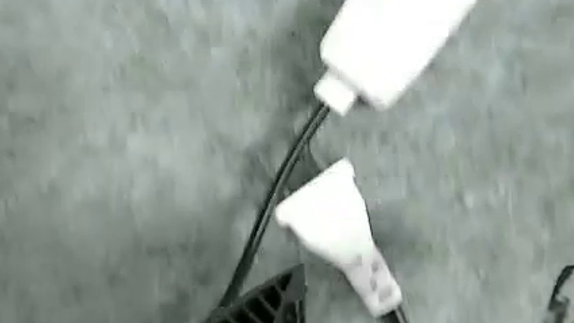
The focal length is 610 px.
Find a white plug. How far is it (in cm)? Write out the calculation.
Pixel: (327, 212)
Edges: (308, 184), (396, 307)
Size in the image = √((396 - 308)² + (307 - 184)²) = 151 px
Physical size ≈ 4.2 cm
Depth = focal length · physical size / size in the image = 610 · 4.2 / 151 = 17.0 cm
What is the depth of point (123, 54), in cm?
18.6
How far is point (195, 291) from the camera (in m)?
0.18
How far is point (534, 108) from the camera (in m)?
0.16
